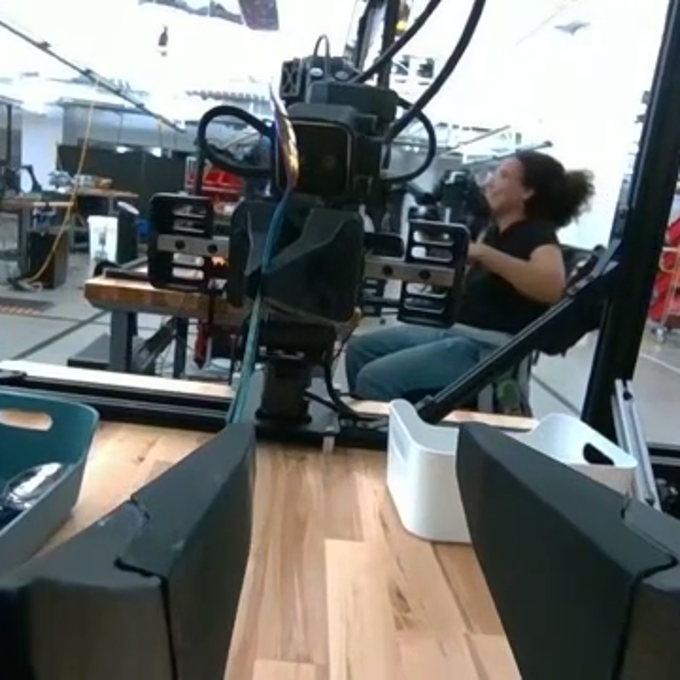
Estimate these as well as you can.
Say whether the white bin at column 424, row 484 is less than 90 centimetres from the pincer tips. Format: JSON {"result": true}
